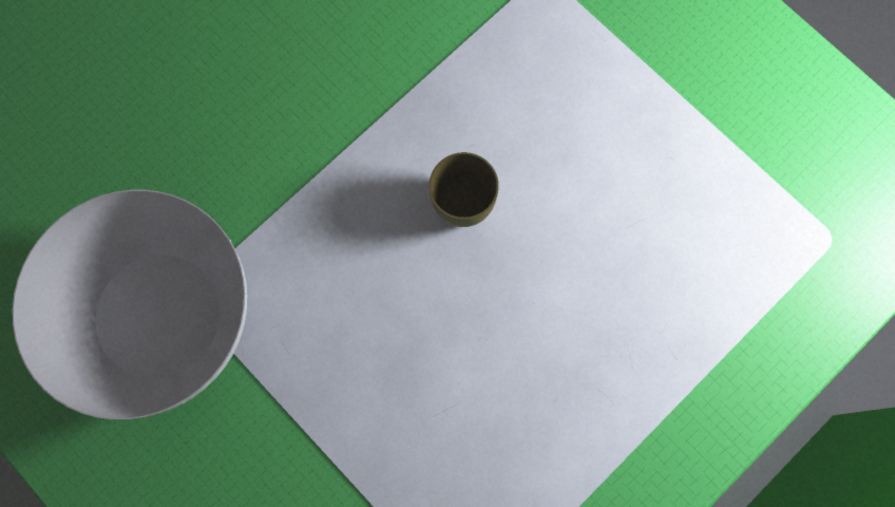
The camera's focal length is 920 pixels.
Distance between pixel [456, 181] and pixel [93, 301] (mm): 310 mm
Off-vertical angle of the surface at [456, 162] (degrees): 3°
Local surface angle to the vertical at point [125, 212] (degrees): 24°
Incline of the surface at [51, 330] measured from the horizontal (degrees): 60°
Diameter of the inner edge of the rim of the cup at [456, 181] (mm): 51 mm
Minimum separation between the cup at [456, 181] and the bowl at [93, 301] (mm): 152 mm
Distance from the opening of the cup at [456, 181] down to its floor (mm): 46 mm
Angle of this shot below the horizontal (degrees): 77°
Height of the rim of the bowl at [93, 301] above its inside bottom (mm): 66 mm
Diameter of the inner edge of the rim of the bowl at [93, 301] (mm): 169 mm
